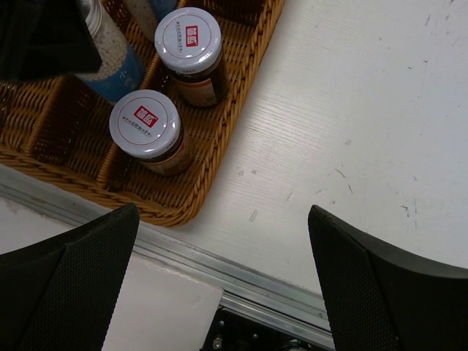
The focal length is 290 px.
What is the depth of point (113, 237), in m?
0.12
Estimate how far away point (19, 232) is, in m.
0.34
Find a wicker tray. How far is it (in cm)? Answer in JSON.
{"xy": [55, 139], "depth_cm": 32.3}
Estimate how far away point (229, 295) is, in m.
0.33
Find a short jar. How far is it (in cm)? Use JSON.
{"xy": [147, 128], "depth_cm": 24.8}
